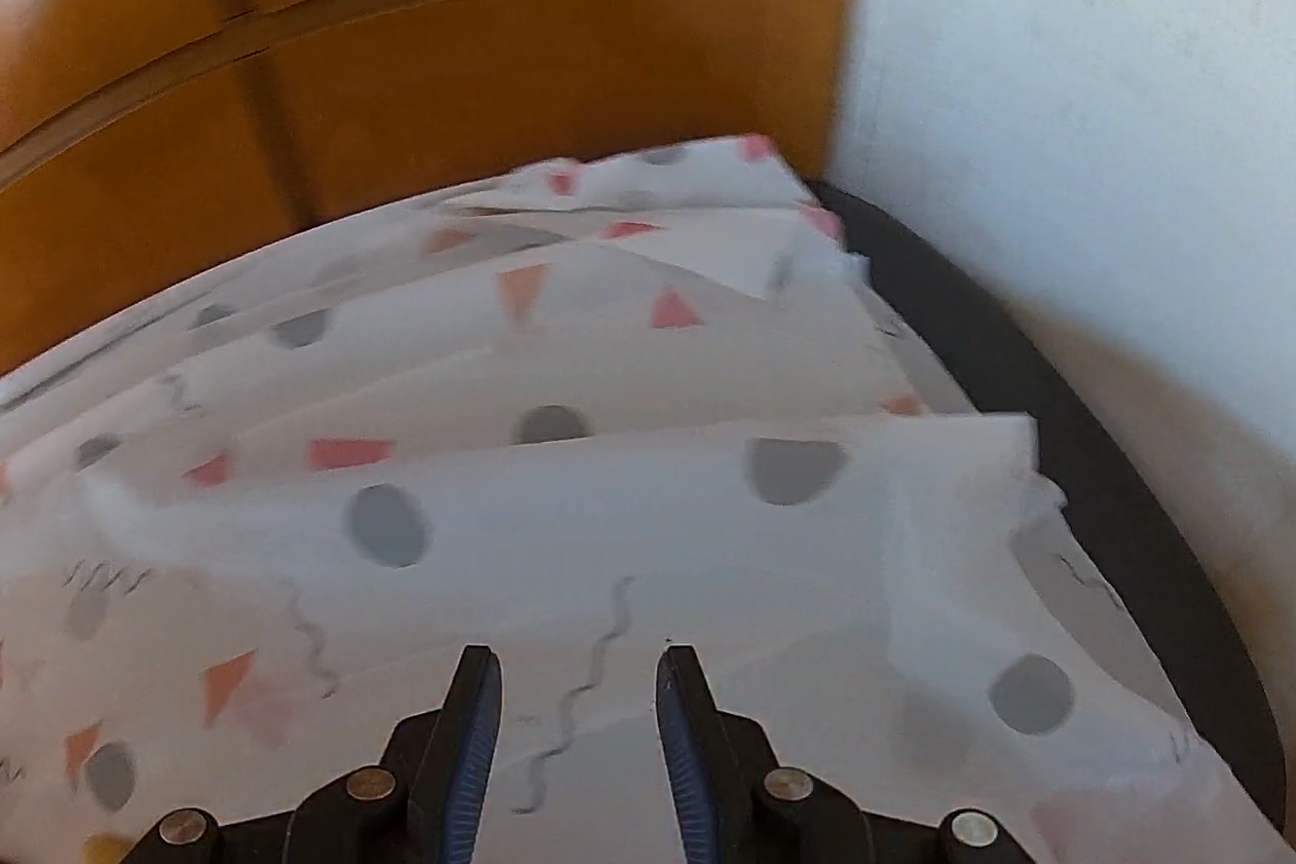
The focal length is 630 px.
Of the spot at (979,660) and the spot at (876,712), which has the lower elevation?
spot at (876,712)
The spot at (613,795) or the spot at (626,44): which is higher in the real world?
spot at (626,44)
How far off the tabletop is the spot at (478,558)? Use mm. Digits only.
19
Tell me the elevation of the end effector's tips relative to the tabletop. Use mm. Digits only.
75
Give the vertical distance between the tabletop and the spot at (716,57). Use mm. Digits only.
75
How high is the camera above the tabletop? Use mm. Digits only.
202
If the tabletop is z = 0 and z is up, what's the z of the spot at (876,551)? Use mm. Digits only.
32
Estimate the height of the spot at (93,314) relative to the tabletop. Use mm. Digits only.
30
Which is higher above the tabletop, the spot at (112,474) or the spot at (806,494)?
spot at (806,494)
